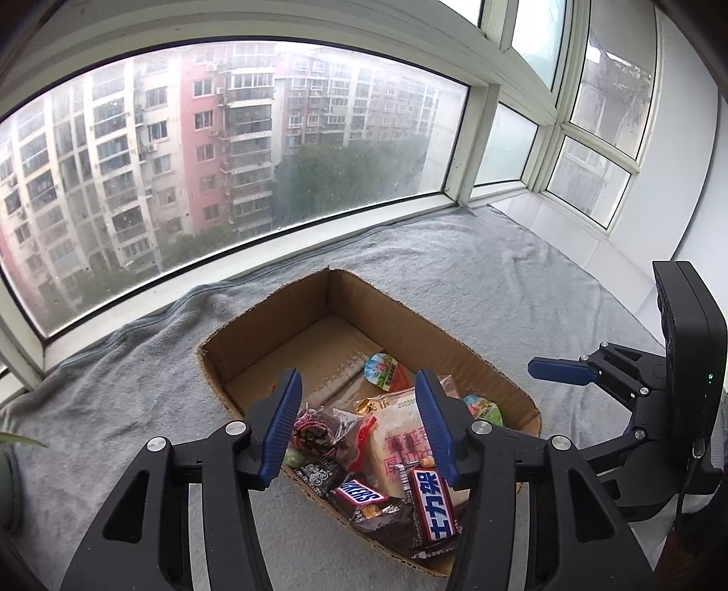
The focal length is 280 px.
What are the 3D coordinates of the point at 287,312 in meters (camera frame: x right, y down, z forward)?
(-0.070, 0.009, 0.269)

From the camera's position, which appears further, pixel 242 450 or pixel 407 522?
pixel 407 522

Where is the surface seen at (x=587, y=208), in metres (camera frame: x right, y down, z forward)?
(1.019, -0.424, 0.890)

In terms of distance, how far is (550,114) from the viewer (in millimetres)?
688

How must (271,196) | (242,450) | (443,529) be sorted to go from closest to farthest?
1. (242,450)
2. (443,529)
3. (271,196)

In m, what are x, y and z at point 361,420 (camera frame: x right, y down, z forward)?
(0.002, 0.088, 0.198)

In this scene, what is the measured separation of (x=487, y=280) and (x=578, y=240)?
0.864m

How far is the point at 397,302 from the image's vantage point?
26.2 centimetres

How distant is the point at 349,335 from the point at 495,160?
0.789 meters

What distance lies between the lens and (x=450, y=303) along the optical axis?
36.8cm

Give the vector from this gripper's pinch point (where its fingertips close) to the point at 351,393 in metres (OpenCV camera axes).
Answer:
(-0.007, 0.049, 0.121)

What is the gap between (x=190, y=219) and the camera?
0.944 feet

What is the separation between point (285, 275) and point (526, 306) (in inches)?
14.38

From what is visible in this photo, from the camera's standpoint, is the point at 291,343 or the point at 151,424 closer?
the point at 151,424

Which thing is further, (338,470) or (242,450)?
(338,470)

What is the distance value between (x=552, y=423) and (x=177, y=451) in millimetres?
342

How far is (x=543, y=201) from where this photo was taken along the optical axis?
94.1 centimetres

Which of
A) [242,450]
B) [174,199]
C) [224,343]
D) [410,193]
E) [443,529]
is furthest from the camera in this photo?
[410,193]

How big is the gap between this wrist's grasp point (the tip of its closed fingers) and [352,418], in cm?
8.6

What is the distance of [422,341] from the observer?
10.24 inches

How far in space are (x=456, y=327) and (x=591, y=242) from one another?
1032mm

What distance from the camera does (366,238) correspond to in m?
0.455

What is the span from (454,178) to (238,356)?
1.952ft

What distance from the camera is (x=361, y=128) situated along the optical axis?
37.3cm

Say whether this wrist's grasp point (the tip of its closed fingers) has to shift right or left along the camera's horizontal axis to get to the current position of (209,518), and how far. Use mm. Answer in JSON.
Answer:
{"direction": "left", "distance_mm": 32}

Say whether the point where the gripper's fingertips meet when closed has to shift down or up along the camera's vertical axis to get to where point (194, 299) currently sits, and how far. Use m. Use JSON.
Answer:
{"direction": "up", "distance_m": 0.039}

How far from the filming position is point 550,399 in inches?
10.47
